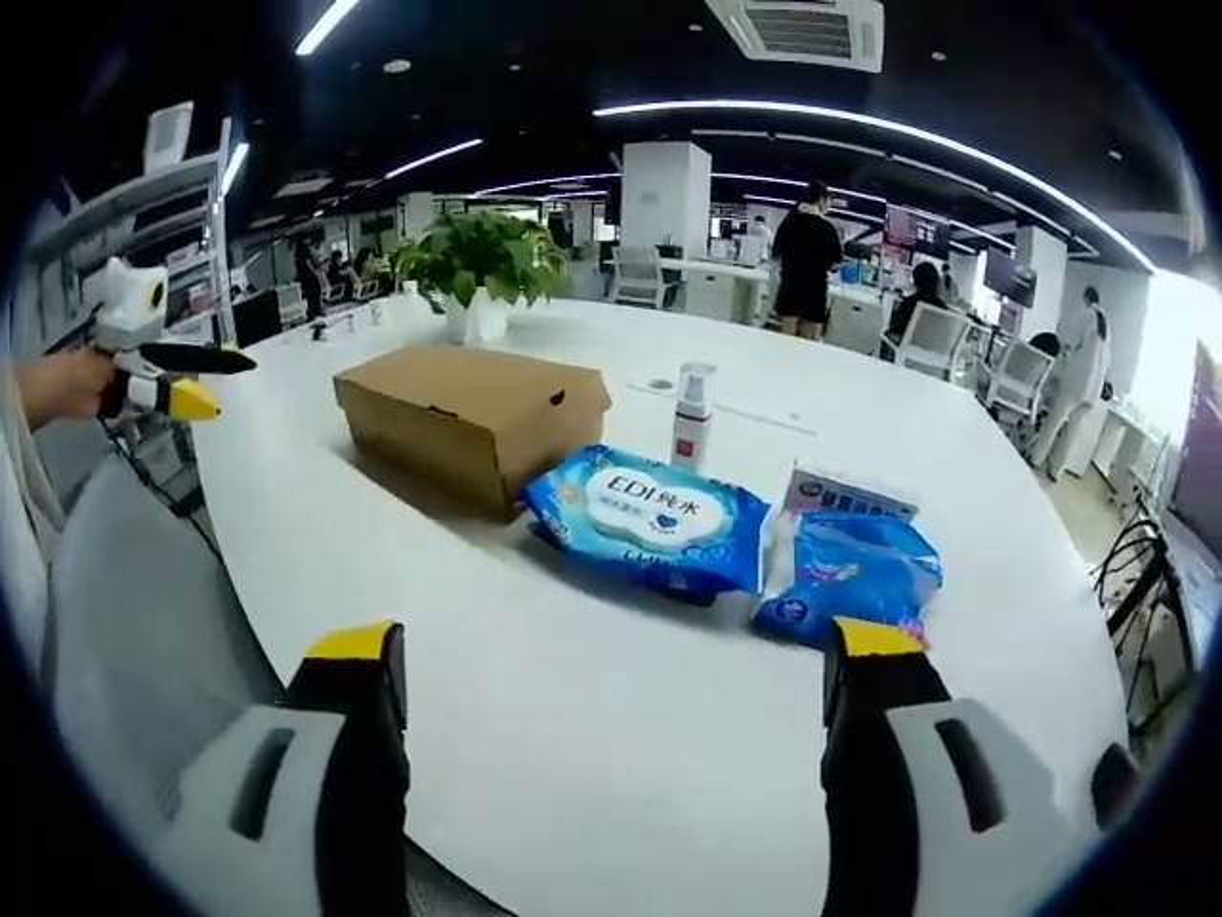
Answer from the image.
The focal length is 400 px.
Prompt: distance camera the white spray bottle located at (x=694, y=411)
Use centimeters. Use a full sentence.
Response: Relative to the camera, the white spray bottle located at (x=694, y=411) sits at a depth of 33.0 centimeters.

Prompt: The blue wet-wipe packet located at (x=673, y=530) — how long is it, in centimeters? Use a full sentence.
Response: The length of the blue wet-wipe packet located at (x=673, y=530) is about 17.7 centimeters.

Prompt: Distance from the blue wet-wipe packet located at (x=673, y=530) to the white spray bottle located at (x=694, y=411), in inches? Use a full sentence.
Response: The actual distance between the white spray bottle located at (x=694, y=411) and the blue wet-wipe packet located at (x=673, y=530) is close to 4.2 inches.

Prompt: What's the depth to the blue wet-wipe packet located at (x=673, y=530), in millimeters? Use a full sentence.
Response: The blue wet-wipe packet located at (x=673, y=530) has a depth from the camera of 276 millimeters.

